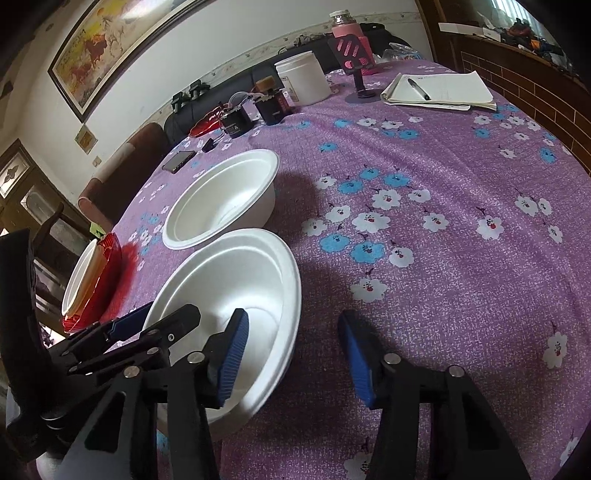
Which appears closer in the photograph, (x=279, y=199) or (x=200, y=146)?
(x=279, y=199)

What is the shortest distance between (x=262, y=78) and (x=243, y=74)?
18.5 centimetres

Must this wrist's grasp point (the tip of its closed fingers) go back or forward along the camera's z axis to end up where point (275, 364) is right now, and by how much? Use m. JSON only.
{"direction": "back", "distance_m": 0.049}

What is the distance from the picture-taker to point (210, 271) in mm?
156

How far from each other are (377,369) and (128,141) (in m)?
1.97

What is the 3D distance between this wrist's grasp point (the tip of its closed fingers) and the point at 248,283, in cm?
4.5

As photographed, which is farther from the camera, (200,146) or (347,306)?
(200,146)

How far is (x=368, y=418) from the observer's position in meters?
0.09

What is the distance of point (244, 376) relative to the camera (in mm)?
131

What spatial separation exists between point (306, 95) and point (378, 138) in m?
0.24

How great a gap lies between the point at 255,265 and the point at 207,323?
0.06m

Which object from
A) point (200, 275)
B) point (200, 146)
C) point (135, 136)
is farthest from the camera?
point (135, 136)

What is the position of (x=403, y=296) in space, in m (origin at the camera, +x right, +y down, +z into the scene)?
(0.067, 0.025, 0.123)

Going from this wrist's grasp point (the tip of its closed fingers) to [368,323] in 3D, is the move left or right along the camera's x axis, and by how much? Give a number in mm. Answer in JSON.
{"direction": "right", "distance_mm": 43}

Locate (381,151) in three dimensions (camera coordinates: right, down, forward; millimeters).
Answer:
(91, -105, 200)

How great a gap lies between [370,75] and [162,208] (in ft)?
1.75

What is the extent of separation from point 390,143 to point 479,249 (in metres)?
0.15

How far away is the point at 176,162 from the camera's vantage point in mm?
509

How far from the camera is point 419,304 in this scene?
116mm

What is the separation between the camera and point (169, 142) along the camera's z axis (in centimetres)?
142.0

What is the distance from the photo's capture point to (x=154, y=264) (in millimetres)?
264

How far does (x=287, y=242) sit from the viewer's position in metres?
0.19

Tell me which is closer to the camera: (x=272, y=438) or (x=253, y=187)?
(x=272, y=438)

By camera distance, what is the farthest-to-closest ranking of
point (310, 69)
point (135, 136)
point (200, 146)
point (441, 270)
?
point (135, 136) → point (200, 146) → point (310, 69) → point (441, 270)

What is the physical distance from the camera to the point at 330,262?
0.16m

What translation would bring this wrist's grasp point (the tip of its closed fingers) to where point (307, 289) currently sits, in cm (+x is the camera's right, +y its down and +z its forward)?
(0.9, -1.3, 2.5)

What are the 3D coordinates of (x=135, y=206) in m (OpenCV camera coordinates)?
(-0.395, -0.123, 0.463)
